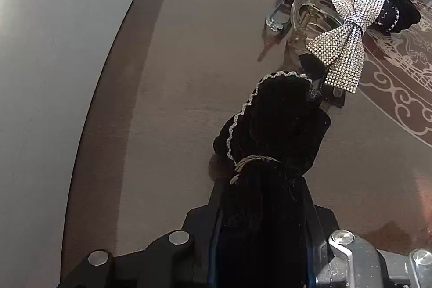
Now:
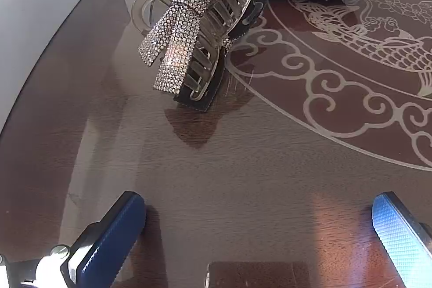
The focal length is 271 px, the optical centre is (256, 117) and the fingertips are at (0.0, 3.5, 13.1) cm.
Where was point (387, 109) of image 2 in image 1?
out of view
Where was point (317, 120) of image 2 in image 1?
[404, 122]
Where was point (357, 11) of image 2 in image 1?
[403, 44]
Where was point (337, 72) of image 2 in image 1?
[405, 90]
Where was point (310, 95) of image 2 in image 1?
[396, 104]
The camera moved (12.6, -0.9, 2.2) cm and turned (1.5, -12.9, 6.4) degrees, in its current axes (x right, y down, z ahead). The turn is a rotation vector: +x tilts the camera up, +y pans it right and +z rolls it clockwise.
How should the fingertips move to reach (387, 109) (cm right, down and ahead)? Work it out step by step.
Match in image 1: out of view, so can't triangulate
Depth by eye: about 14.4 cm
Right of the camera: about 7.6 cm
Down from the camera: about -0.4 cm
From the fingertips = (right, down, depth) - fingertips = (7.6, -0.4, 14.4) - (0.0, 3.5, 13.1) = (7.6, -3.9, 1.3) cm
Would closing now pinch that exact spot? no
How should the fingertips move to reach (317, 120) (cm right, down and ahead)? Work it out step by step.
Match in image 1: (404, 122)
Lens distortion: too large to triangulate
Depth by eye: about 14.0 cm
Right of the camera = (x - centre x) * depth / focal length = (317 - 256) * 14.0 / 271 = 3.2 cm
Down from the camera = (y - centre y) * depth / focal length = (120 - 117) * 14.0 / 271 = 0.2 cm
From the fingertips = (right, down, depth) - fingertips = (3.2, 0.2, 14.0) - (0.0, 3.5, 13.1) = (3.2, -3.3, 0.9) cm
Would closing now pinch that exact spot? no
